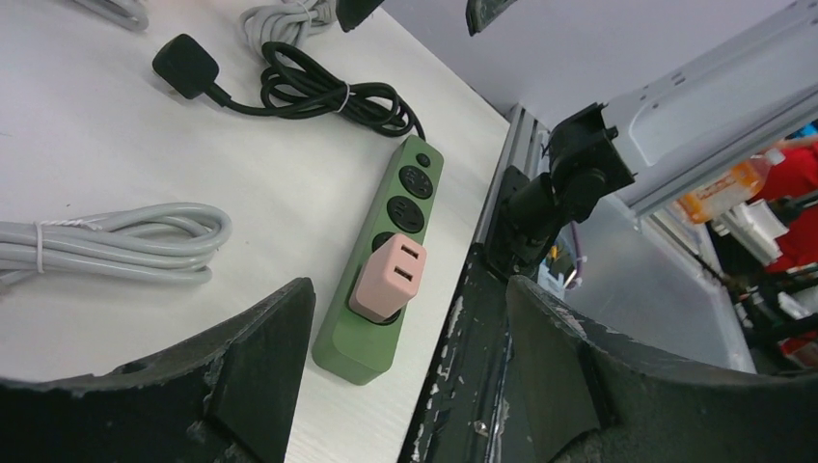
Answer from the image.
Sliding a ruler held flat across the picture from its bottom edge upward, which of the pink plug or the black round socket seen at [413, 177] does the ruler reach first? the pink plug
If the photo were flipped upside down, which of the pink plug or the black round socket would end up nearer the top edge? the pink plug
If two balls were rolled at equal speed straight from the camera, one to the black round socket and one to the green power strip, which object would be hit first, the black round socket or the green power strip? the green power strip
